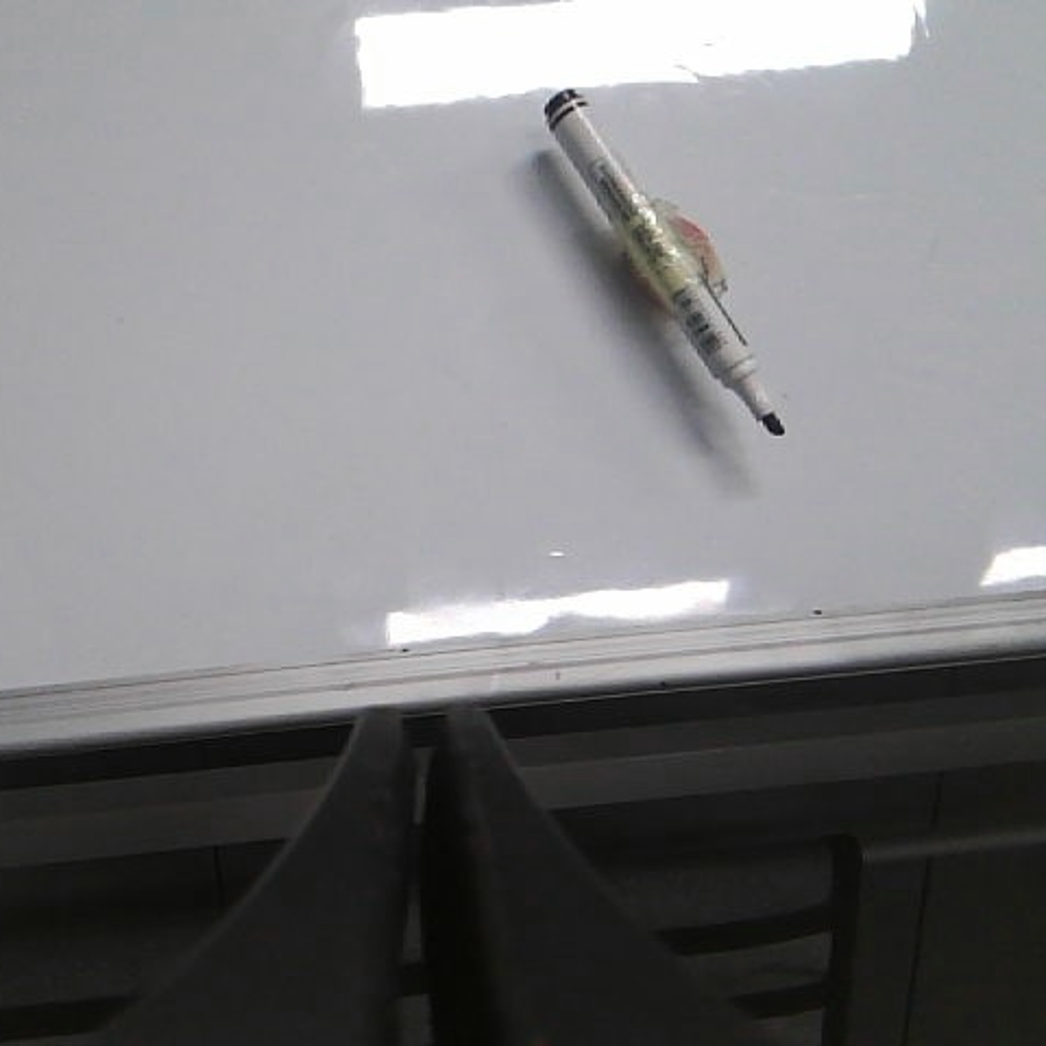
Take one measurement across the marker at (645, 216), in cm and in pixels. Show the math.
Actual span ≈ 12.9 cm
Opposite edges: (563, 92), (775, 410)
Span in pixels = √((775 − 563)² + (410 − 92)²) = 382 px
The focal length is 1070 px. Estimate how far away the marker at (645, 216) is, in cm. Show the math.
Depth = focal length × actual span ÷ span in pixels = 1070 × 12.9 ÷ 382 = 36.1 cm
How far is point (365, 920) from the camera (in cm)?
7.4
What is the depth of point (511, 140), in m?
0.381
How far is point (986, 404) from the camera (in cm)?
37.3
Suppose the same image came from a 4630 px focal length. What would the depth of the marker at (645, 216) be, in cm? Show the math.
Depth = focal length × actual span ÷ span in pixels = 4630 × 12.9 ÷ 382 = 156.4 cm
